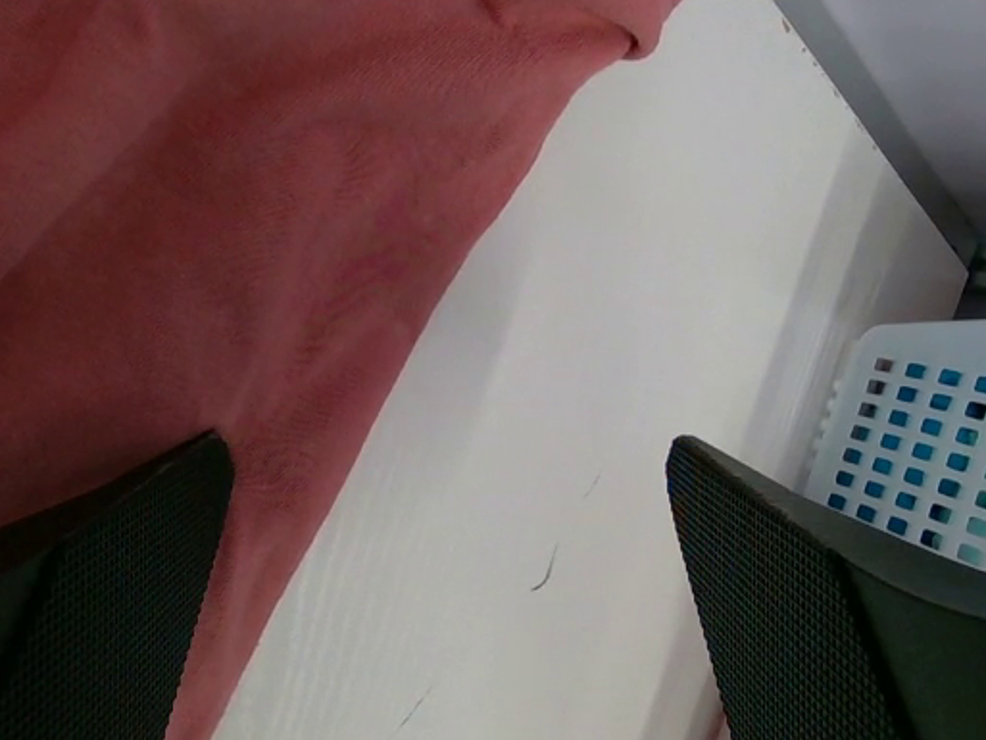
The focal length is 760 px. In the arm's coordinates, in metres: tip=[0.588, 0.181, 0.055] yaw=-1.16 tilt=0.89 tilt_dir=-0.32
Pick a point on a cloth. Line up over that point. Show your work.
Cloth: pixel (181, 148)
Where the gripper would land: (390, 421)
Offset right in the picture ≈ -0.042 m
Offset up in the picture ≈ 0.056 m
Picture right, in the arm's axes = (cos(yaw), sin(yaw)) = (cos(-1.16), sin(-1.16)) = (0.399, -0.917)
Picture up, in the arm's axes = (-sin(yaw), cos(yaw)) = (0.917, 0.399)
Move = offset right · picture right + offset up · picture up = -0.042 · (0.399, -0.917) + 0.056 · (0.917, 0.399) = (0.035, 0.061) m
Target = tip + move = (0.588, 0.181) + (0.035, 0.061) = (0.623, 0.242) m
Distance to move = √(0.035² + 0.061²) = 0.070 m
Lined up to begin with (within 0.02 m)? 0.070 ≥ 0.02, so no
